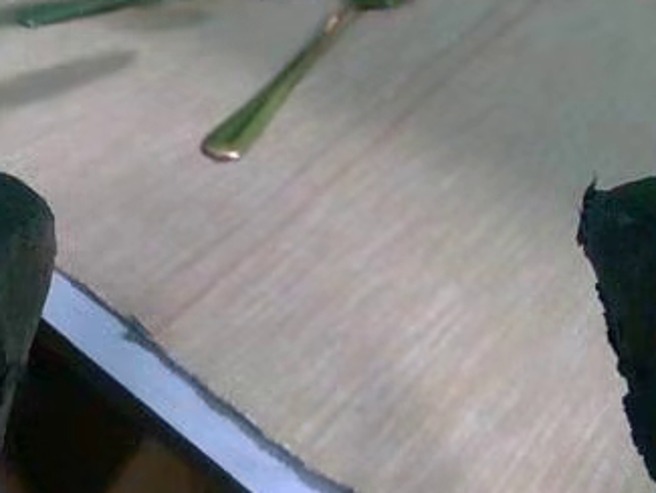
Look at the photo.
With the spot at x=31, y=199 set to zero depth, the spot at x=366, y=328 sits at 17.9 cm.
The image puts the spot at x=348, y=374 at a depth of 26.3 cm.
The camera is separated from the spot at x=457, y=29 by 39.9 cm.
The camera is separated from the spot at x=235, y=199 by 31.7 cm.
